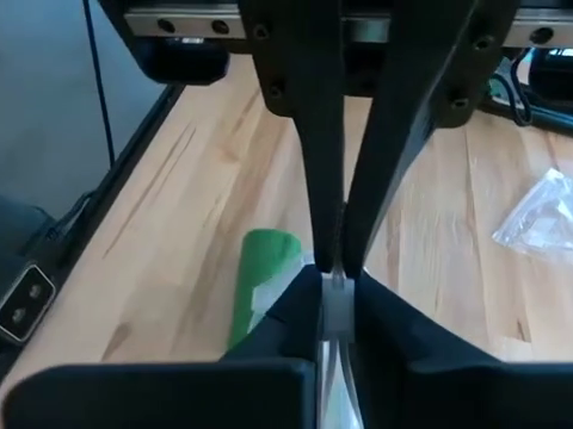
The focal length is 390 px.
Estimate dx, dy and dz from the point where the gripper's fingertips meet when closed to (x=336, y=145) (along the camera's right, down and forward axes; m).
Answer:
(-0.003, -0.034, -0.023)

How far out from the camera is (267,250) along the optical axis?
12.32 inches

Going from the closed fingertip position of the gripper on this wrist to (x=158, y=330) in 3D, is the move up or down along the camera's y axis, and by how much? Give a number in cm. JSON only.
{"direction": "down", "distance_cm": 7.0}

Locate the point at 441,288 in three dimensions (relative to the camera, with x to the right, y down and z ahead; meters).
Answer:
(0.147, 0.071, 0.362)

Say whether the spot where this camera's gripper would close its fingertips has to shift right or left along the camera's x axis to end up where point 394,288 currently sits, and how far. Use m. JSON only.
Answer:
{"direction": "right", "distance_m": 0.086}

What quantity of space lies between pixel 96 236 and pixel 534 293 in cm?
41.8

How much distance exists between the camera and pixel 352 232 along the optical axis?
9.9 cm

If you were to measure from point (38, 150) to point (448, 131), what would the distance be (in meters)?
1.283

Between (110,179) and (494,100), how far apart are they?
1.659 feet

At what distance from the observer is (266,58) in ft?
0.327

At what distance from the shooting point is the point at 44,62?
59.76 inches

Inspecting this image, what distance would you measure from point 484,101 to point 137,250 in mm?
493

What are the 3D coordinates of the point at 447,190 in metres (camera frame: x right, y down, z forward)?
(0.186, -0.028, 0.441)

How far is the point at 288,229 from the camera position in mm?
374

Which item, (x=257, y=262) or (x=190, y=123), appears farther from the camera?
(x=190, y=123)

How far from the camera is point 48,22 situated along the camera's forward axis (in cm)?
166.8

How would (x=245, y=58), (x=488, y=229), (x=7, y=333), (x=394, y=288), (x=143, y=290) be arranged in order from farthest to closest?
(x=245, y=58) > (x=488, y=229) > (x=394, y=288) > (x=143, y=290) > (x=7, y=333)

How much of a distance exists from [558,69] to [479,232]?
0.319 meters

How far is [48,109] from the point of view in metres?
1.384

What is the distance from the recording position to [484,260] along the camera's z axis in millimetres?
390

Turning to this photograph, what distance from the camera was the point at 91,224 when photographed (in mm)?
340

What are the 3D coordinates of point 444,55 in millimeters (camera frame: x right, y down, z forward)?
(36, -36, 87)

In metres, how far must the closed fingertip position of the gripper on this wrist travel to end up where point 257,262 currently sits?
0.203

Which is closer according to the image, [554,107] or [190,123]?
[190,123]

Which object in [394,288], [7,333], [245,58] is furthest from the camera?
[245,58]

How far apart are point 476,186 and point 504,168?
0.062 m

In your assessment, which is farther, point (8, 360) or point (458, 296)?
point (458, 296)
